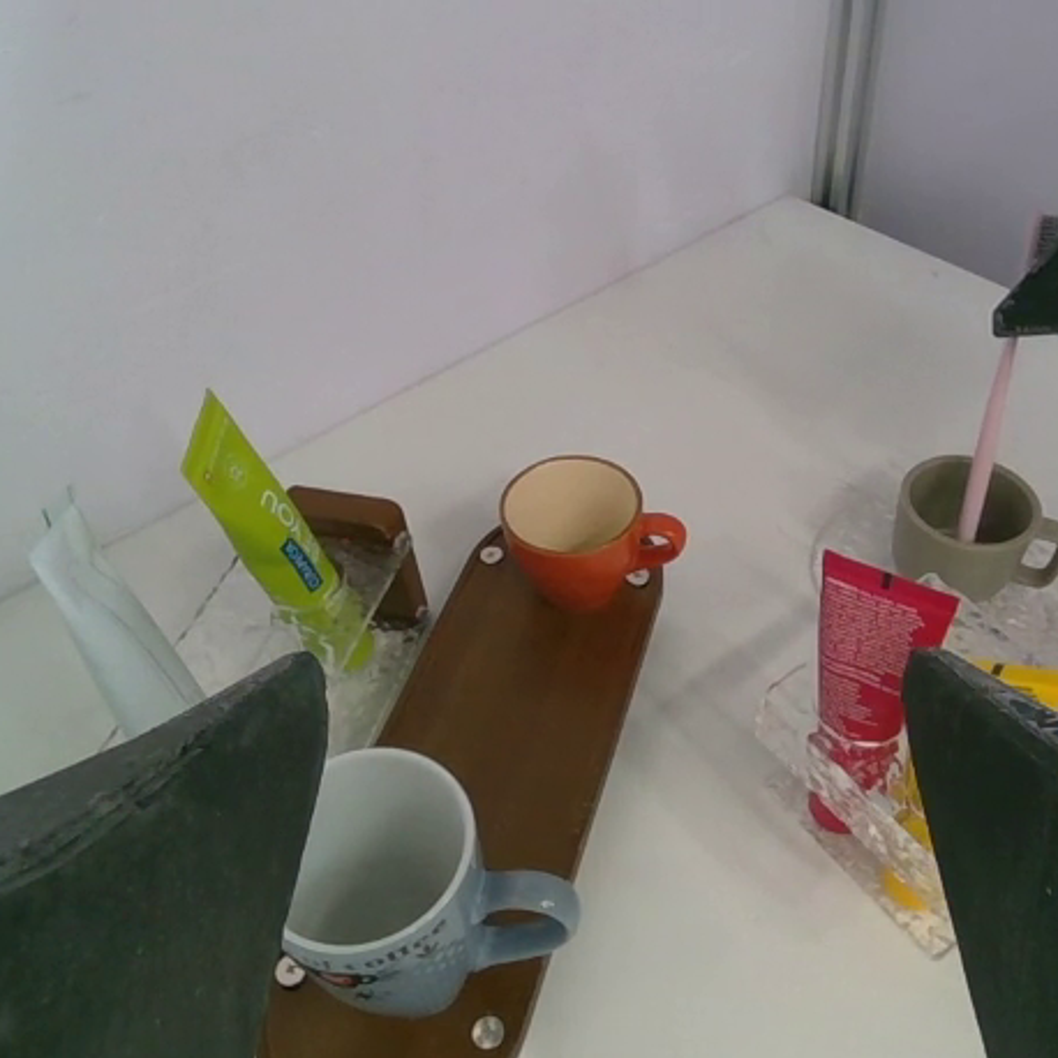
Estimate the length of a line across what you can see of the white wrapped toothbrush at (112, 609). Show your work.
Physical size ≈ 2.6 cm
Endpoints: (72, 634), (135, 596)
Apparent size = √((135 - 72)² + (634 - 596)²) = 74 px
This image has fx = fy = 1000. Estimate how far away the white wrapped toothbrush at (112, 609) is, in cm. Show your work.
Distance = focal length × physical size / apparent size = 1000 × 2.6 / 74 = 35.1 cm
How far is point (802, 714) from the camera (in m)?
0.47
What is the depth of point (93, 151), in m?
0.45
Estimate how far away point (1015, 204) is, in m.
0.73
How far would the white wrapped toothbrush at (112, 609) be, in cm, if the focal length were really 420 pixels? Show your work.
Distance = focal length × physical size / apparent size = 420 × 2.6 / 74 = 14.8 cm
